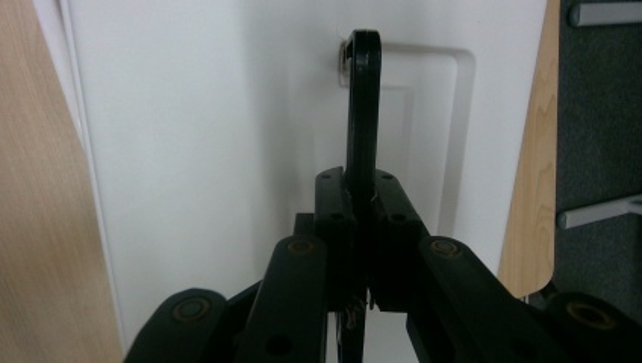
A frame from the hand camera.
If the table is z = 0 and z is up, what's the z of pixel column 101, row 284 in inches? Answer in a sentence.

Its height is 0.0 inches.

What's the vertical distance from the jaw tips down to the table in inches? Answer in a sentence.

The drop is 7.3 inches.

